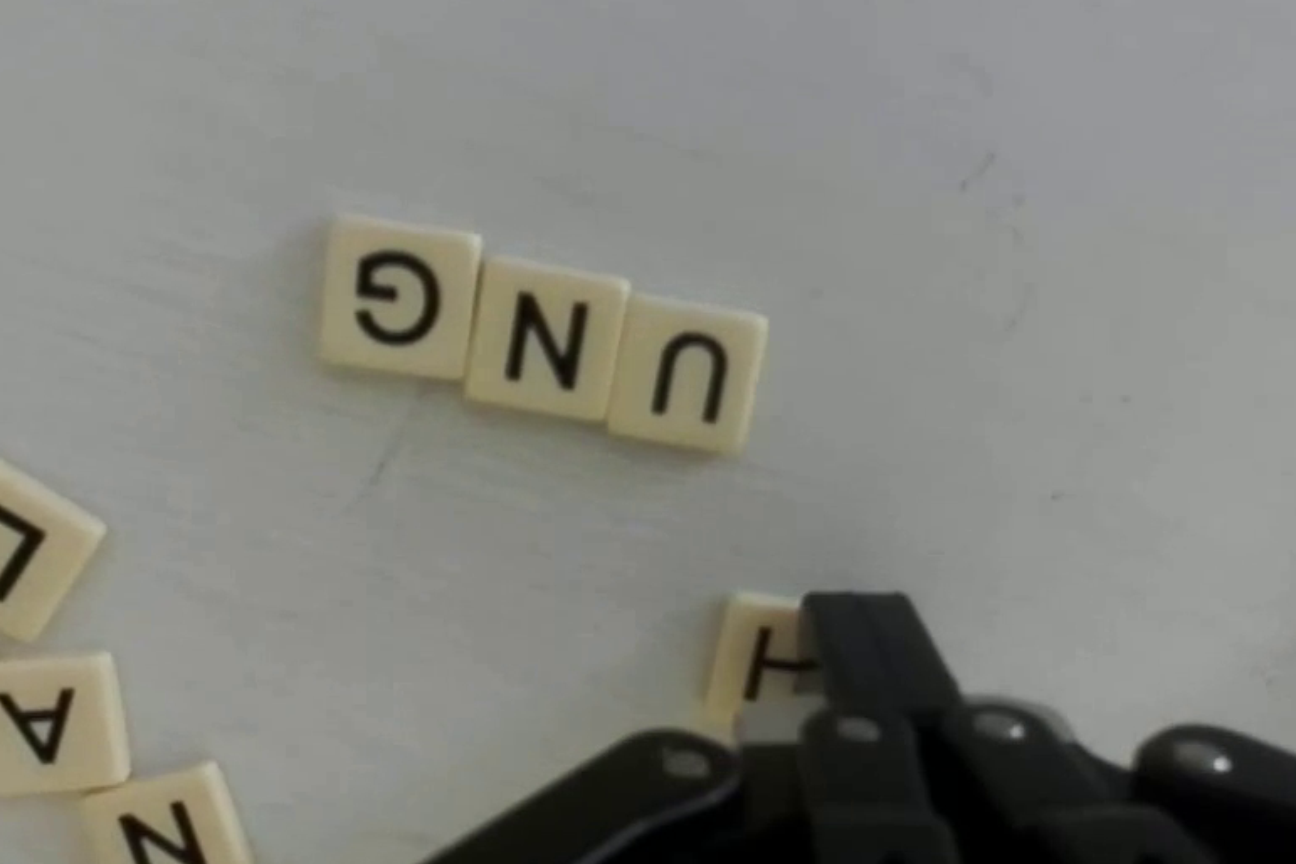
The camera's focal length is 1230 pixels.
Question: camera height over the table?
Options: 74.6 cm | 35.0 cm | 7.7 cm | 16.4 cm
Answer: 16.4 cm

